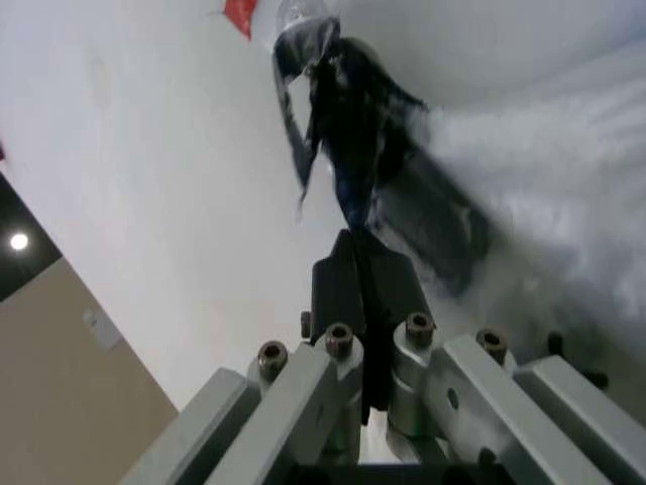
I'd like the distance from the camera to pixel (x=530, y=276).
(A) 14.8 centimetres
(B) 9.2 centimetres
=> A
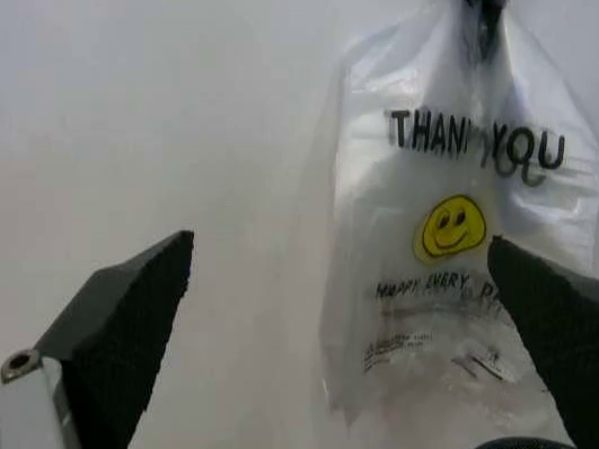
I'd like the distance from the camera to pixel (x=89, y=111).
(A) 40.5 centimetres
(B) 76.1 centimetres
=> A
